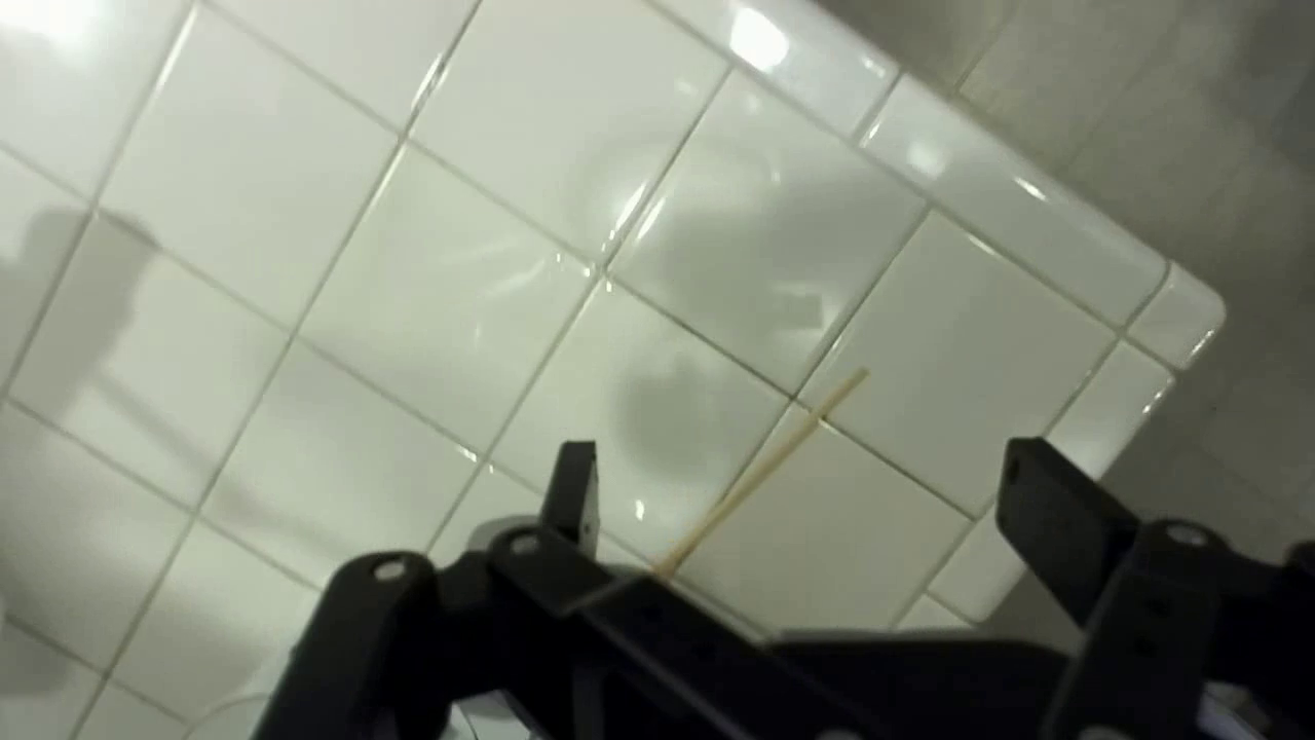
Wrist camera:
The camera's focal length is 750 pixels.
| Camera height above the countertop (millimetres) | 360 |
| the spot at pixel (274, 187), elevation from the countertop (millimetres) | 0 |
